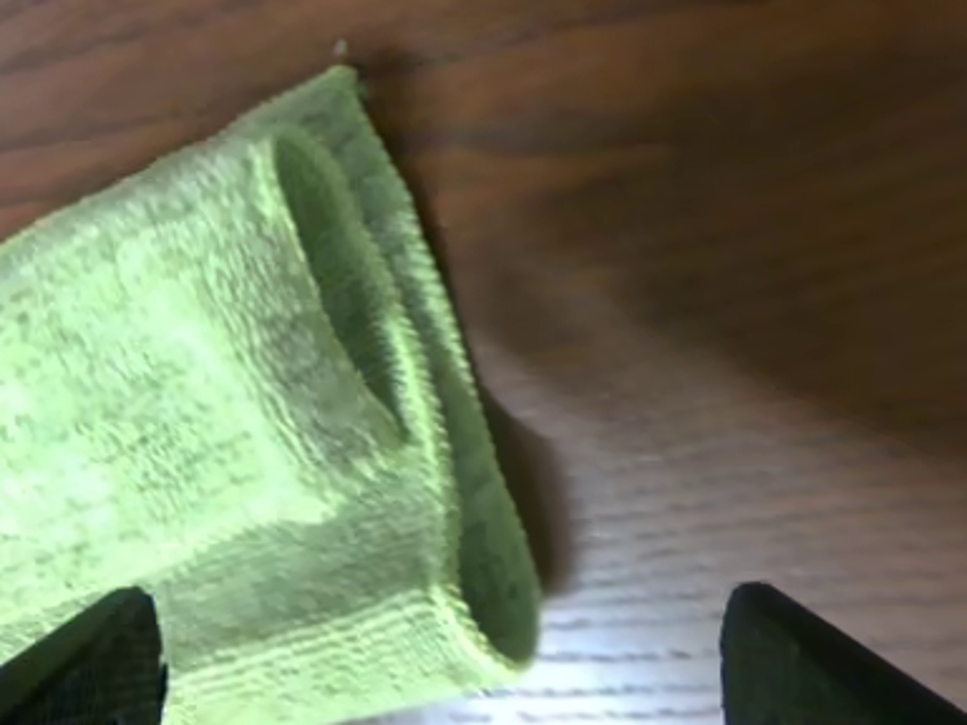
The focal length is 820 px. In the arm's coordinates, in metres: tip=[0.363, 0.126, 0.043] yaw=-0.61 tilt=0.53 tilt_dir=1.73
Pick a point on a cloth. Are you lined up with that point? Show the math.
Cloth: at (162, 411)
Going straight down, the gripper lands at: (548, 527)
Gap right in the image ≈ -0.064 m
Gap up in the image ≈ 0.020 m
Image right, in the arm's axes = (cos(yaw), sin(yaw)) = (cos(-0.61), sin(-0.61)) = (0.820, -0.573)
Image up, in the arm's axes = (-sin(yaw), cos(yaw)) = (0.573, 0.820)
Move = gap right × image right + gap up × image up = -0.064 × (0.820, -0.573) + 0.020 × (0.573, 0.820) = (-0.041, 0.053) m
Target = tip + move = (0.363, 0.126) + (-0.041, 0.053) = (0.322, 0.179) m
Length of the move = √((-0.041)² + 0.053²) = 0.067 m
Lined up (within 0.02 m)? 0.067 ≥ 0.02, so no
